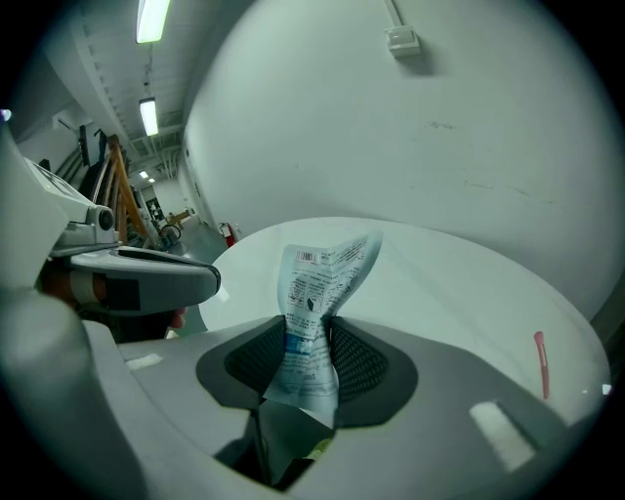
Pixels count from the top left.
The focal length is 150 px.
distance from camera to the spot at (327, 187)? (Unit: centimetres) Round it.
59 cm.
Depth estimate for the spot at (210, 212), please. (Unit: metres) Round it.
2.41 m.
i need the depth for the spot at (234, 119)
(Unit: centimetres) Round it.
77 cm.
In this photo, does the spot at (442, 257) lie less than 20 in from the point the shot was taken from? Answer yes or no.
Yes.
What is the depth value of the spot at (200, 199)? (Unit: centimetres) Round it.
275 cm.
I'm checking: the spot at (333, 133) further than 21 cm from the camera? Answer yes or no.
Yes.
